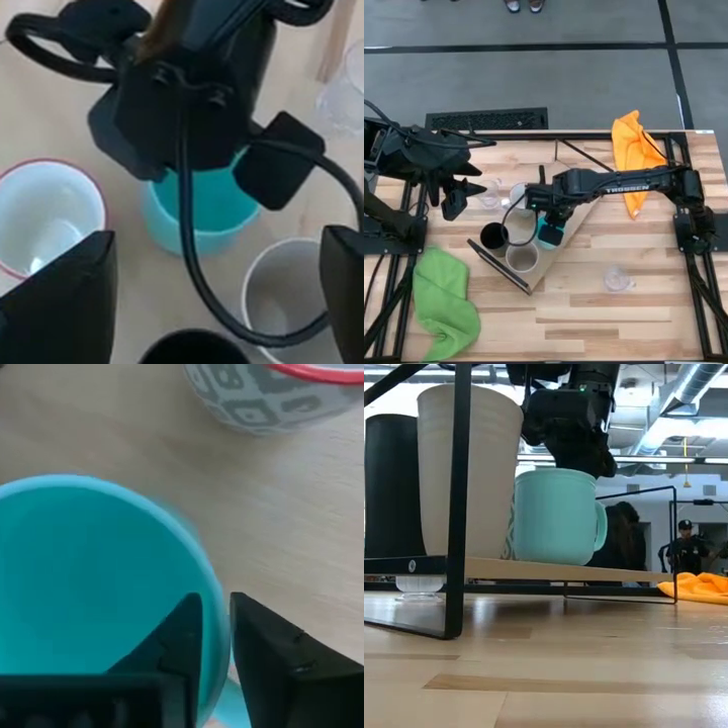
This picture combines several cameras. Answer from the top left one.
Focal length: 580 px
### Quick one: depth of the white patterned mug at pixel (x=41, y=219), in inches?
roughly 17.8 in

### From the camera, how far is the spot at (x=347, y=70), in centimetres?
roughly 62.7 cm

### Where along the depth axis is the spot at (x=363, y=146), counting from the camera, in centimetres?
roughly 61.2 cm

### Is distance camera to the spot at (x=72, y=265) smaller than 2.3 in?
no

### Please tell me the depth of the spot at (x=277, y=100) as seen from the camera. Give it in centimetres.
roughly 61.7 cm

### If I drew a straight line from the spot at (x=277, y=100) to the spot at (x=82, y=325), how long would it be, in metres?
roughly 0.561 m

